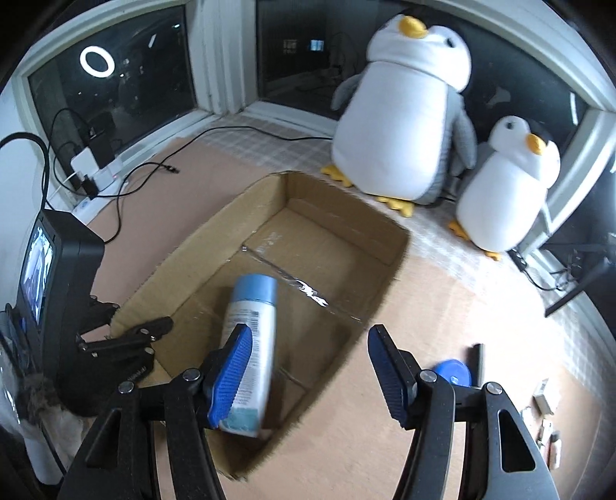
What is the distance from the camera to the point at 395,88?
206 millimetres

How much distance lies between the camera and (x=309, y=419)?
18.2 cm

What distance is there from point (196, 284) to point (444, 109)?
34.9 cm

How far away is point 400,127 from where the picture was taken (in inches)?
9.13

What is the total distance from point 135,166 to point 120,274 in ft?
0.880

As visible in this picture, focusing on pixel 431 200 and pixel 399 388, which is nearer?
pixel 399 388

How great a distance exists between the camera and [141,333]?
0.155 m

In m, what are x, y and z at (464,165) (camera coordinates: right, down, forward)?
(0.211, -0.137, 0.251)

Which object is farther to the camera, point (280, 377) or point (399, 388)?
point (280, 377)

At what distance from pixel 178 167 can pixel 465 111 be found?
47.0 cm

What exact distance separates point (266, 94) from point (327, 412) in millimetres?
634

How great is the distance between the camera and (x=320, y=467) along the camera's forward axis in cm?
15.7

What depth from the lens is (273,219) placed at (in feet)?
0.951

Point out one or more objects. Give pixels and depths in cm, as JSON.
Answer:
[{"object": "blue disc", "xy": [452, 372], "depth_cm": 19.3}]

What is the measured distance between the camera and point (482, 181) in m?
0.236

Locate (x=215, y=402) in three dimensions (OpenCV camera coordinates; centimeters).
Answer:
(-3.1, 4.4, 6.4)

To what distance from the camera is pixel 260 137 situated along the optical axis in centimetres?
41.7

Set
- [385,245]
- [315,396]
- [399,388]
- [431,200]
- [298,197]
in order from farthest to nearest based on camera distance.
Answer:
[431,200]
[298,197]
[385,245]
[315,396]
[399,388]
